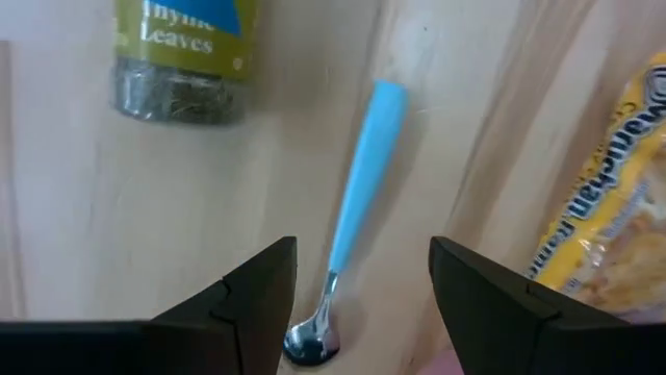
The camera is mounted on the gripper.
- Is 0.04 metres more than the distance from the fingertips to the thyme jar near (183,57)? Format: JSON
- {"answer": false}
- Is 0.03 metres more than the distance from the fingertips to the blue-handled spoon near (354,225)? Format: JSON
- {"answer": false}
